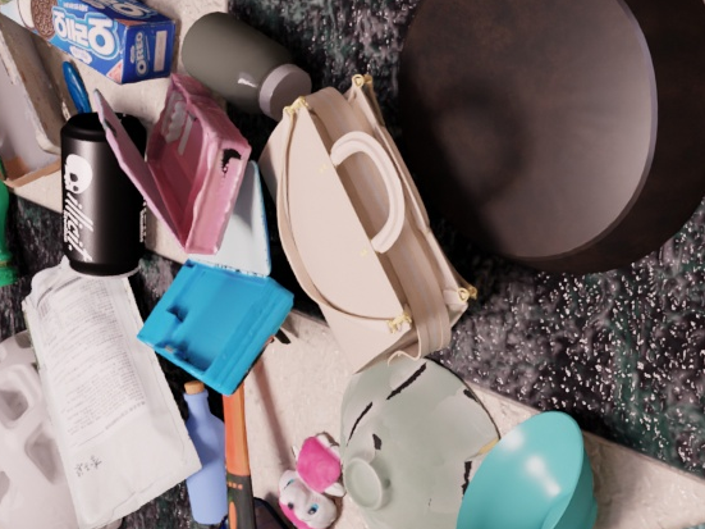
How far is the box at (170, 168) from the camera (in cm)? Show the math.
Opposite edges: (96, 92), (215, 253)
True span ≈ 15.7 cm
Apparent span = √((215 - 96)² + (253 - 92)²) = 200 px
Focal length ≈ 1170 px
Depth = focal length · true span / apparent span = 1170 · 15.7 / 200 = 91.8 cm
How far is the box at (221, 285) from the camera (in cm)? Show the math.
Opposite edges: (257, 165), (140, 340)
True span ≈ 17.1 cm
Apparent span = √((257 - 140)² + (340 - 165)²) = 211 px
Depth = focal length · true span / apparent span = 1170 · 17.1 / 211 = 94.8 cm
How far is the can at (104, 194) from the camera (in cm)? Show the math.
Opposite edges: (92, 112), (92, 275)
True span ≈ 15.5 cm
Apparent span = 275 - 112 = 163 px
Depth = focal length · true span / apparent span = 1170 · 15.5 / 163 = 111.3 cm
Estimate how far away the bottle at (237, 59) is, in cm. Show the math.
Opposite edges: (197, 19), (306, 95)
True span ≈ 10.5 cm
Apparent span = √((306 - 197)² + (95 - 19)²) = 133 px
Depth = focal length · true span / apparent span = 1170 · 10.5 / 133 = 92.4 cm
